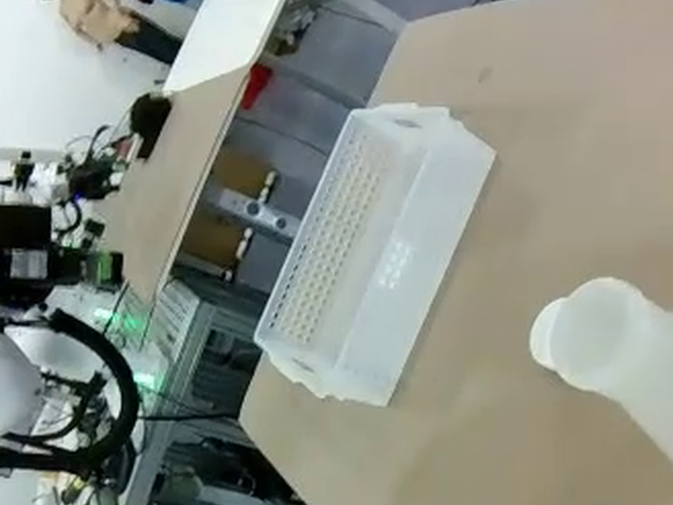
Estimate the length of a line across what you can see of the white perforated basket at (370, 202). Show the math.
Real span ≈ 29.1 cm
Edges: (312, 389), (434, 107)
Span in the image = √((434 − 312)² + (389 − 107)²) = 307 px
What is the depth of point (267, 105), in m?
3.93
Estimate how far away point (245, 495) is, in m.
2.22
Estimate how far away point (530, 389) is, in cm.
56.0
